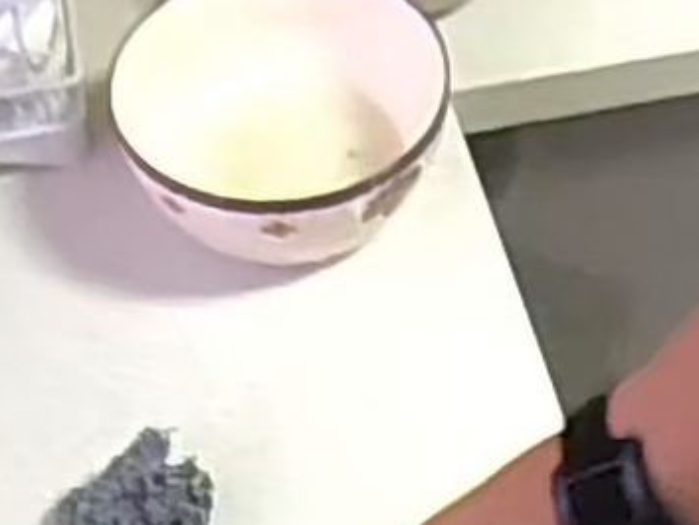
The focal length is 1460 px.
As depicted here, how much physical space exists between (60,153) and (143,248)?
3.64 inches

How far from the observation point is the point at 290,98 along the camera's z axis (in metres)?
0.932

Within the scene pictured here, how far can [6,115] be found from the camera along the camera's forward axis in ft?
3.013

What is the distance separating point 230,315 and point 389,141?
0.151m

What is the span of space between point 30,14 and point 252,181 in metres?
0.178

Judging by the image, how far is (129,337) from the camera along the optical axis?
86.7 cm

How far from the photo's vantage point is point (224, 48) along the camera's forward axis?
0.927 metres

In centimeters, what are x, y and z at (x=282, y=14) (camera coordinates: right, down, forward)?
(-4.2, -15.5, 91.7)

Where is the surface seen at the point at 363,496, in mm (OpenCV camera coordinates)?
(8, 127, 797)

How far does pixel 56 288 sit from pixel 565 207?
45.7cm

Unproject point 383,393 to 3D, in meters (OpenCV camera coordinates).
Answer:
(0.019, 0.076, 0.849)

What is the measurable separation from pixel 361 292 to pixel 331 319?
0.088 ft

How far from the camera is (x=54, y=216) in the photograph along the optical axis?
3.042 feet

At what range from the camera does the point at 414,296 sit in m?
0.894

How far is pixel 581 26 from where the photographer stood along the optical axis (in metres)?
0.996

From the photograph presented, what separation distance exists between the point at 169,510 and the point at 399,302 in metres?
0.224

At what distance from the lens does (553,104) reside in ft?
3.337

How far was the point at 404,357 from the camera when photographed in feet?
2.835
